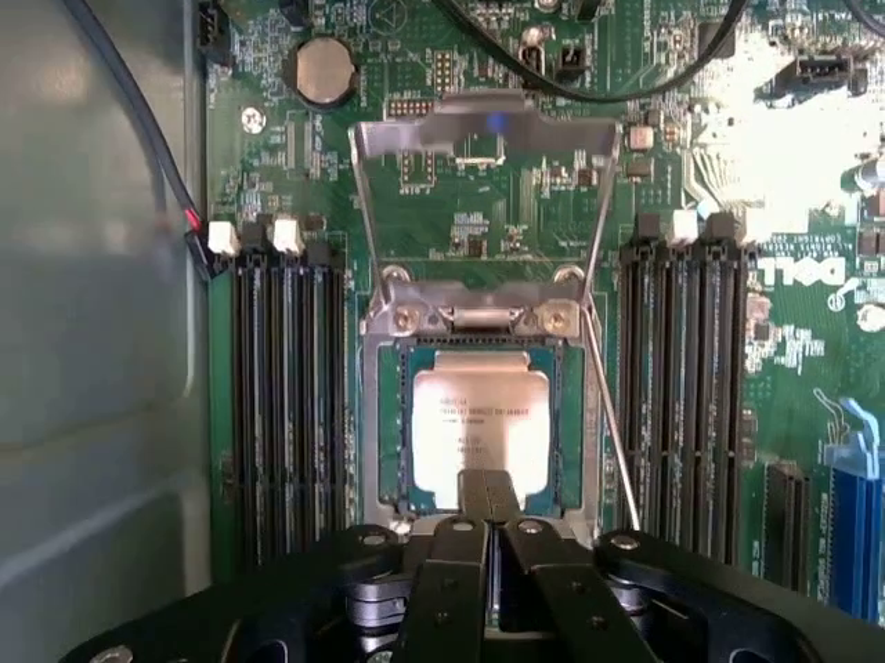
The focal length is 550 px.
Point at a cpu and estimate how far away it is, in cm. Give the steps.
Position in the image: (476, 413)
Opposite edges: (411, 431), (551, 431)
Apparent size = 551 - 411 = 140 px
True size ≈ 4.4 cm
Depth = focal length · true size / apparent size = 550 · 4.4 / 140 = 17.3 cm
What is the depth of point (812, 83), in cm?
16.0
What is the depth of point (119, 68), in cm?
13.8
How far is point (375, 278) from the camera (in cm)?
17.8
